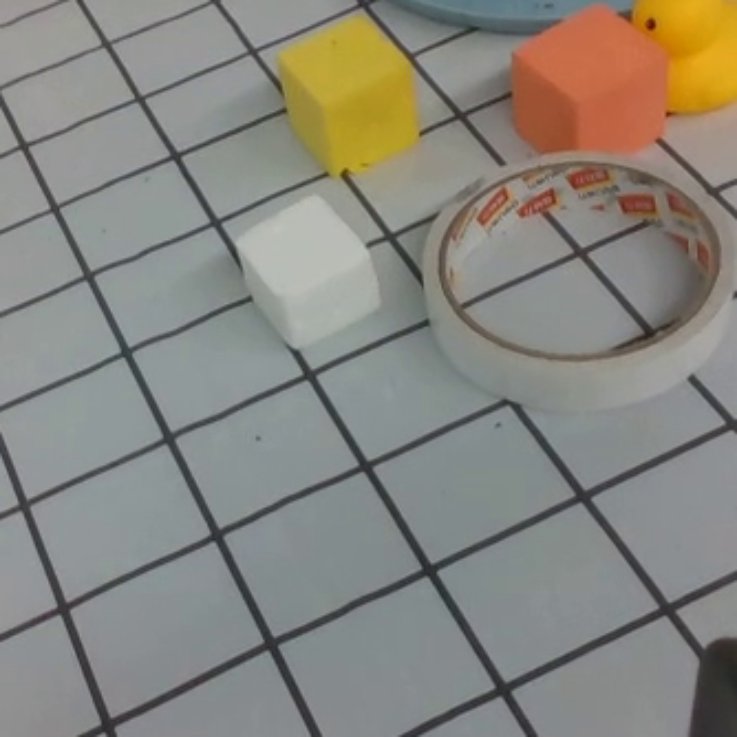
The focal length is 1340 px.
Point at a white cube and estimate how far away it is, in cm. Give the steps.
Pixel: (310, 272)
Endpoints: (276, 214), (341, 329)
Size in pixels = √((341 − 276)² + (329 − 214)²) = 132 px
Actual size ≈ 4.2 cm
Distance = focal length × actual size ÷ size in pixels = 1340 × 4.2 ÷ 132 = 42.6 cm
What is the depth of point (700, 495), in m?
0.370
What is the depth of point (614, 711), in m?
0.336
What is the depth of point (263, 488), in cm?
39.6
